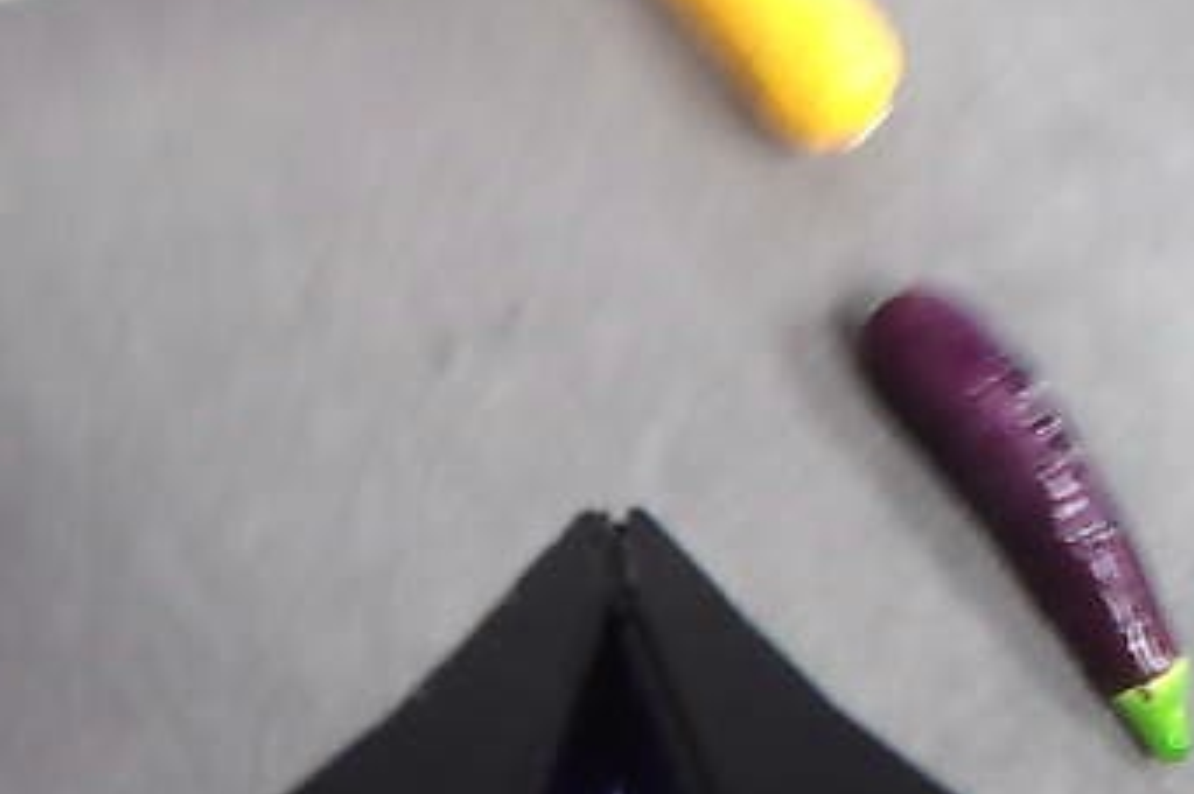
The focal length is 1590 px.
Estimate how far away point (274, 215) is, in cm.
46.2
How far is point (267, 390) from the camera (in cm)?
43.7
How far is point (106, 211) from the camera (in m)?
0.439
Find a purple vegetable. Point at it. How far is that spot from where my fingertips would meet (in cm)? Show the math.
Where the fingertips would meet: at (623, 624), depth ≈ 12.3 cm
Purple vegetable: at (1031, 491), depth ≈ 51.0 cm
Forward = object depth − fingertip depth = 51.0 − 12.3 = 38.7 cm
Right of the fingertips ≈ 13.4 cm
Down from the fingertips ≈ 5.0 cm
Straight-line distance = √(forward² + right² + down²) = √(38.7² + 13.4² + 5.0²) = 41.3 cm
